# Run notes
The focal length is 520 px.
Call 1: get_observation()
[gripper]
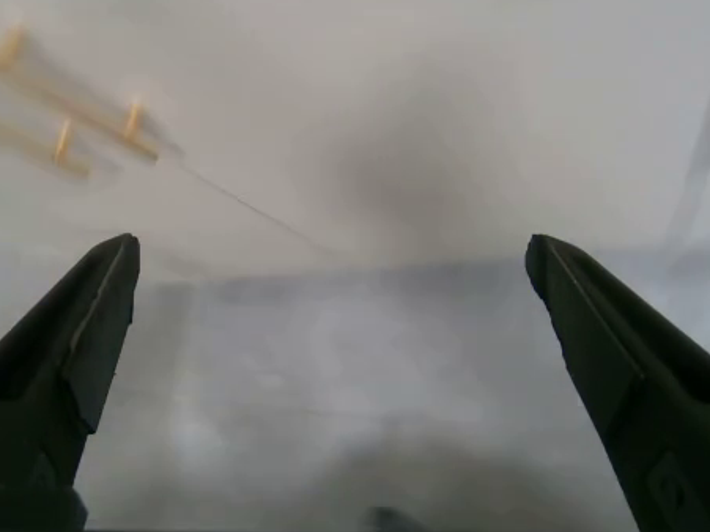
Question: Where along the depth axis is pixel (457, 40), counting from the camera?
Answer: Roughly 28.5 centimeters

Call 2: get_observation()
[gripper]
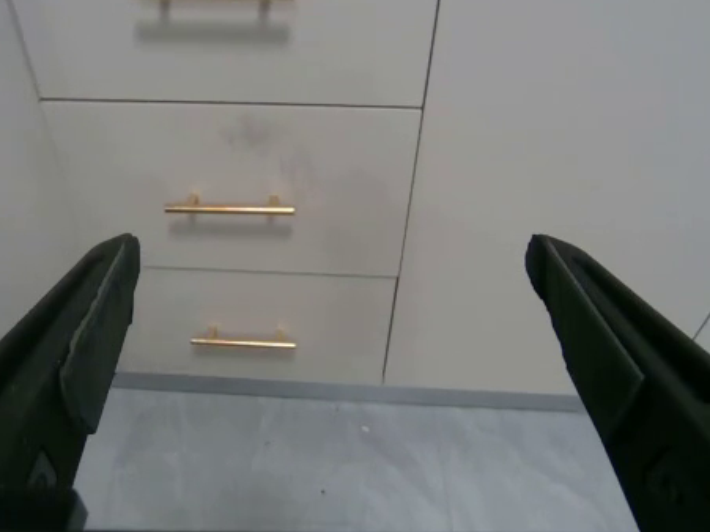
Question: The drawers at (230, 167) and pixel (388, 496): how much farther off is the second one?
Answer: Roughly 18.6 centimeters

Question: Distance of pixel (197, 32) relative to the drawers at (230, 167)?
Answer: Roughly 14.6 centimeters

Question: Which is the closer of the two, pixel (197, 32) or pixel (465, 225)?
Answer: Pixel (197, 32)

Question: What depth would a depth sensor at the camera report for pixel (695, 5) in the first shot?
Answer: Roughly 26.5 centimeters

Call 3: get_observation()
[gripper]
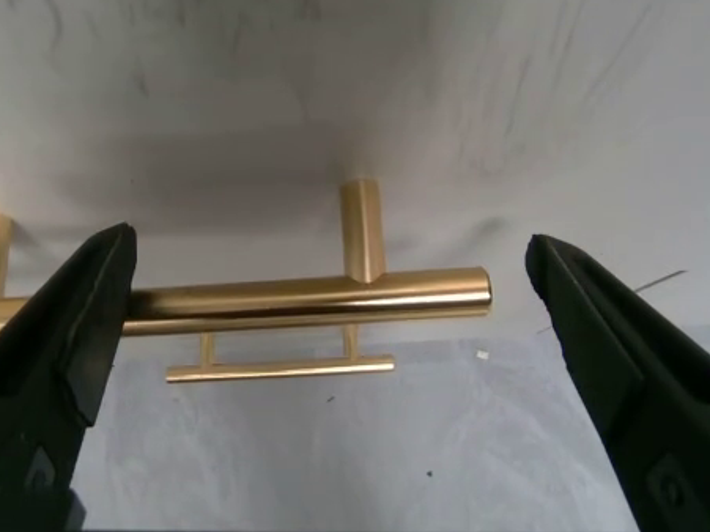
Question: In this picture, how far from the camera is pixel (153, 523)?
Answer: Roughly 49.4 centimeters

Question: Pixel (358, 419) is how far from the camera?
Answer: Roughly 53.0 centimeters

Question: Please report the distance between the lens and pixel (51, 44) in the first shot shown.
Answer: Roughly 28.7 centimeters

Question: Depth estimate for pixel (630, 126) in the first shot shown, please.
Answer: Roughly 36.1 centimeters

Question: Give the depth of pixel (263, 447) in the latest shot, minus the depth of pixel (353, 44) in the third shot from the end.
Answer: 23.4 centimeters

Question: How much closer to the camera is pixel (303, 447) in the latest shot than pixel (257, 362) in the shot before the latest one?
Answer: 25.5 centimeters

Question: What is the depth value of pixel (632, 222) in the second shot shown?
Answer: Roughly 63.4 centimeters

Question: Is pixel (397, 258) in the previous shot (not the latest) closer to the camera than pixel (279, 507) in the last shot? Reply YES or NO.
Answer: NO

